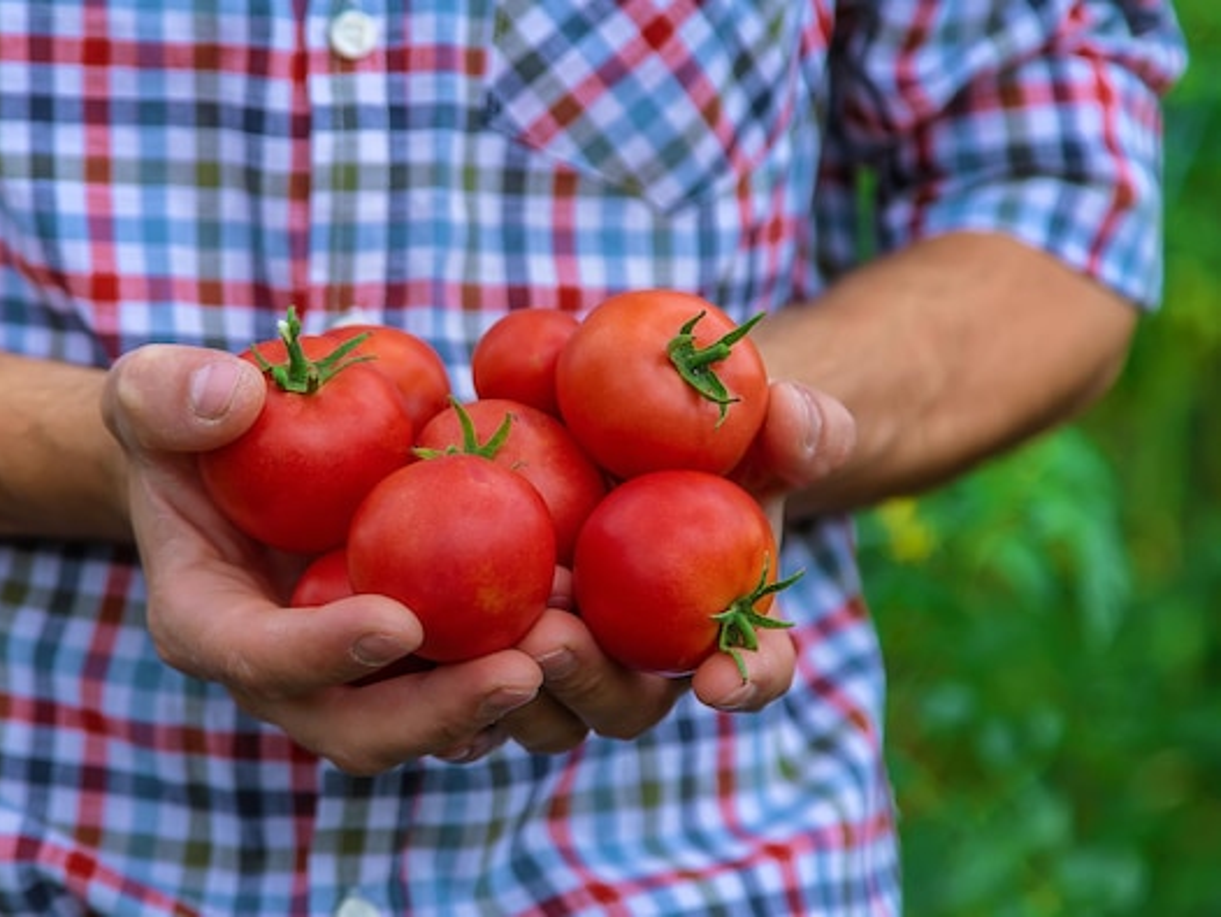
[request] Depth ordering question: the surface at (198, 637) in front of the surface at (1108, 289) relative to the camera? Yes or no?
[reply] yes
[request] I'd like to know the distance between the ripe tomato seen at (309, 449) and the surface at (49, 82).
[reply] ~18.1 centimeters
[request] Report the depth value at the ripe tomato seen at (309, 449).
[reply] ~87.1 centimeters
[request] Is the surface at (49, 82) less than 40 centimeters out from the lens? Yes or no?
[reply] no
[request] From this vantage point, how far off is the surface at (815, 446)?
[reply] ~90.1 centimeters
